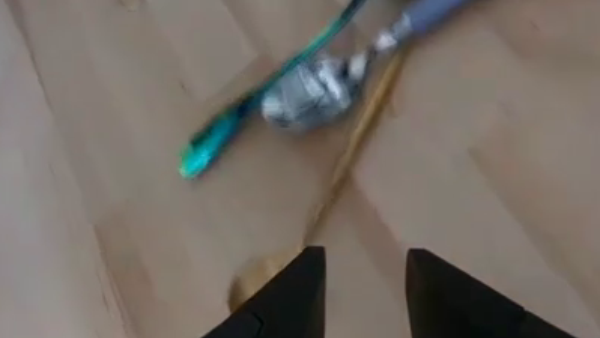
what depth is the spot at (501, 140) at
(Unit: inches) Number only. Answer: 8
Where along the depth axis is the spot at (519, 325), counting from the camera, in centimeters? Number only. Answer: 7
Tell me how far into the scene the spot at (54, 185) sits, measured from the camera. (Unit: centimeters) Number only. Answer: 31
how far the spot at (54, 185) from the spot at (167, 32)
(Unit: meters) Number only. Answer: 0.12
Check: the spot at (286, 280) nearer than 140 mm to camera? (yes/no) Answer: yes
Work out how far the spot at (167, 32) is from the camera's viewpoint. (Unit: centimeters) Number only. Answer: 31
